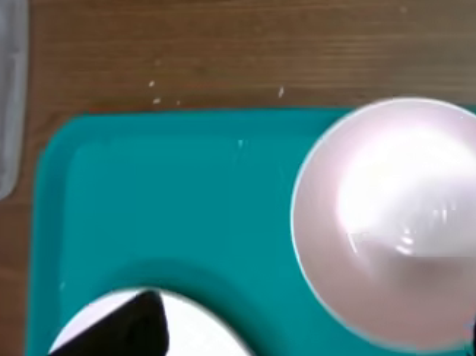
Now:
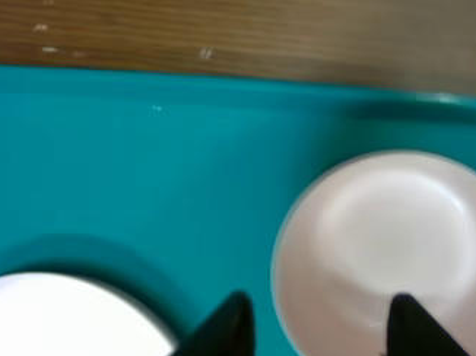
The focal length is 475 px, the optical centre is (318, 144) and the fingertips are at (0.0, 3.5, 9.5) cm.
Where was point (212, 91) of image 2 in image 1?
[286, 122]
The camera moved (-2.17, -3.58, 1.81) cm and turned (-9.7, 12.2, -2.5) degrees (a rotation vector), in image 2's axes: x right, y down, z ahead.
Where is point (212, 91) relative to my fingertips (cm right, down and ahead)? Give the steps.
Same point in image 1: (286, 122)
Lens distortion: small
Corrected for the turn = (286, 122) rotated by (9.7, -12.2, 2.5) degrees = (182, 33)
Parallax in y = 33 − 91 = -58 px
Pixels from centre = 33 − 144 = -111 px
Depth = (focal length × move down − pixels from centre × move ahead) ÷ parallax = (475 × (-3.58) − (-111) × 1.81) ÷ (-58) = (-1700.5 − (-200.91)) ÷ (-58) = -1499.59 ÷ (-58) = 25.9 cm
Right of the camera = (x − centre x) × depth ÷ focal length = (212 − 318) × 25.9 ÷ 475 = -5.8 cm
Down from the camera = (y − centre y) × depth ÷ focal length = (91 − 144) × 25.9 ÷ 475 = -2.9 cm
Offset = (right, down, depth) − fingertips = (-5.8, -2.9, 25.9) − (0.0, 3.5, 9.5) = (-5.8, -6.4, 16.4) cm
Would closing now pinch that exact spot? no
